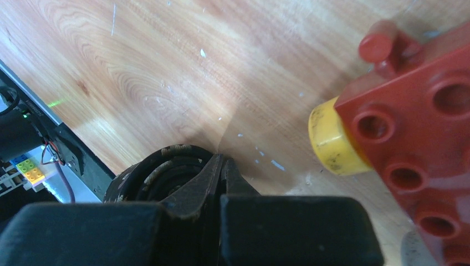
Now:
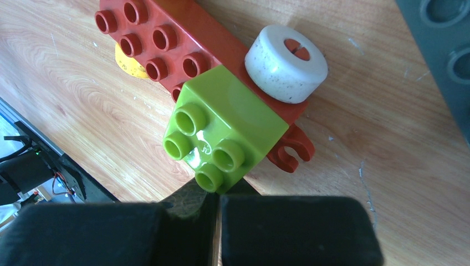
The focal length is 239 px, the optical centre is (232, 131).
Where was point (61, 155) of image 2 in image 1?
[58, 124]
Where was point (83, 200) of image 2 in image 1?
[78, 176]
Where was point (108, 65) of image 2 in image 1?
[213, 85]
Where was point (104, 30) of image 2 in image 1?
[361, 130]
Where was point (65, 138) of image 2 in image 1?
[75, 114]
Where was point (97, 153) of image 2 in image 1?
[125, 149]
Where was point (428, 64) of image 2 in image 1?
out of view
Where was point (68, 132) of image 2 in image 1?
[84, 112]
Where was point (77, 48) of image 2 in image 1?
[161, 43]
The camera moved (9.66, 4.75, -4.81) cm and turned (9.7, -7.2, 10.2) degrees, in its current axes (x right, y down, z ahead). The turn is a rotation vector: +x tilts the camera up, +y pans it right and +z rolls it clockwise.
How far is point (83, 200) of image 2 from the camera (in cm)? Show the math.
In image 1: (78, 176)
Lens distortion: small
Without the rotation = (78, 176) rotated by (-9.7, 7.2, -10.2) degrees = (124, 239)
Parallax in x = 124 - 83 = 41 px
Pixels from centre = 124 - 232 = -108 px
Depth = (focal length · move right - pixels from centre · move ahead) / parallax = (239 · 9.66 - (-108) · (-4.81)) / 41 = (2308.74 - 519.48) / 41 = 1789.26 / 41 = 43.6 cm
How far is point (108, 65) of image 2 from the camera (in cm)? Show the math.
In image 1: (213, 85)
Lens distortion: small
Without the rotation = (213, 85) rotated by (-9.7, 7.2, -10.2) degrees = (239, 127)
Parallax in x = 239 - 108 = 131 px
Pixels from centre = 239 - 232 = 7 px
Depth = (focal length · move right - pixels from centre · move ahead) / parallax = (239 · 9.66 - 7 · (-4.81)) / 131 = (2308.74 - (-33.67)) / 131 = 2342.41 / 131 = 17.9 cm
